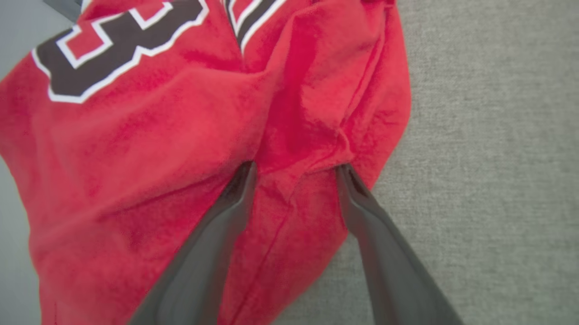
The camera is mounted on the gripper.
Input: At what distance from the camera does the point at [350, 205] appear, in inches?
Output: approximately 3.2 inches
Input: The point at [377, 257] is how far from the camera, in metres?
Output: approximately 0.065 metres
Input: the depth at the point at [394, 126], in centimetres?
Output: approximately 9.3 centimetres
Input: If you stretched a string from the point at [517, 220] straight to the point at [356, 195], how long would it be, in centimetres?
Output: approximately 6.5 centimetres
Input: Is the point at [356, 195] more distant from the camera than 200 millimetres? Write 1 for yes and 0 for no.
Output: 0
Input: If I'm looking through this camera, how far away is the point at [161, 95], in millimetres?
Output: approximately 88 millimetres
